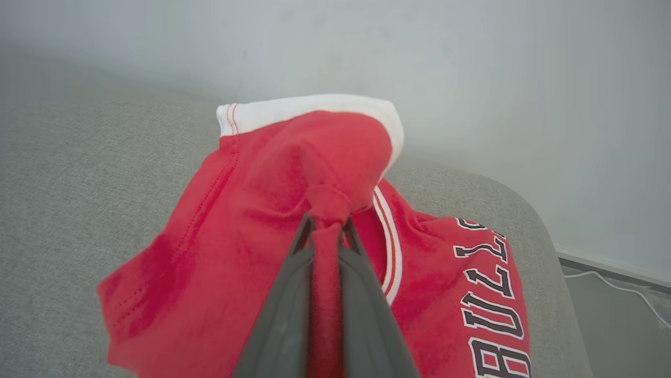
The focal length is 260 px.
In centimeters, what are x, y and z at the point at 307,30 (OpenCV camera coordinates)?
(-3.5, -20.9, 34.7)

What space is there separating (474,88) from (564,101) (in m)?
0.136

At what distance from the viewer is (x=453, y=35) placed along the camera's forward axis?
0.328 meters

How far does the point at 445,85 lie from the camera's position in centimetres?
38.7

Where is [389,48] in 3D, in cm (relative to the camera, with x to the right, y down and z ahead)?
(7.6, -18.8, 35.3)

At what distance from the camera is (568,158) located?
0.454 metres

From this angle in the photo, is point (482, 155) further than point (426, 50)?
Yes

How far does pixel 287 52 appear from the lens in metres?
0.376

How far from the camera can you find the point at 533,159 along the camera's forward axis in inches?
18.57

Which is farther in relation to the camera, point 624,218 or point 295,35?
point 624,218

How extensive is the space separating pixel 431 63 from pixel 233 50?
28.9cm

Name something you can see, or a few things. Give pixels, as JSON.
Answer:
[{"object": "white cable", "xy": [612, 285]}, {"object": "garment", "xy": [252, 231]}]

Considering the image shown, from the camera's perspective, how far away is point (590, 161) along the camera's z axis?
44.8cm

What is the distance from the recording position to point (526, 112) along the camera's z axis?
401 mm

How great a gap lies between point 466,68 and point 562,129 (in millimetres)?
207

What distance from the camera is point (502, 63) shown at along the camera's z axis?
34.7 cm

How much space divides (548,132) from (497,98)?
0.397 ft

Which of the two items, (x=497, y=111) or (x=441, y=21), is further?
(x=497, y=111)
